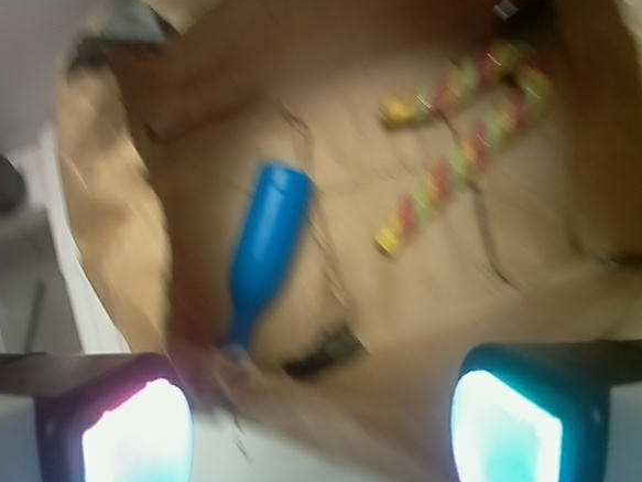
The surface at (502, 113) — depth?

23.8 centimeters.

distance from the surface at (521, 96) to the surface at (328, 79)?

12.7 centimeters.

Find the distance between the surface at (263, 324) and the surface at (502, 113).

20.9 centimeters.

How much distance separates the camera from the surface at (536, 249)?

23.7 centimeters.

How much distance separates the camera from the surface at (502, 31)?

24.1 centimeters.

